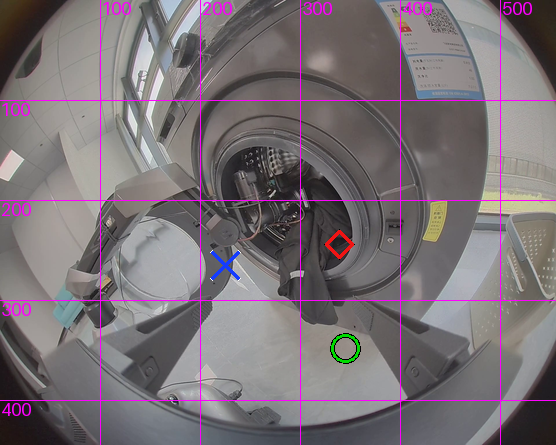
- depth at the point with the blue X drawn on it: 17 in
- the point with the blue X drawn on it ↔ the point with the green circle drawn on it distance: 19 in
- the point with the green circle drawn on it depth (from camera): 15 in
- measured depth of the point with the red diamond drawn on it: 13 in
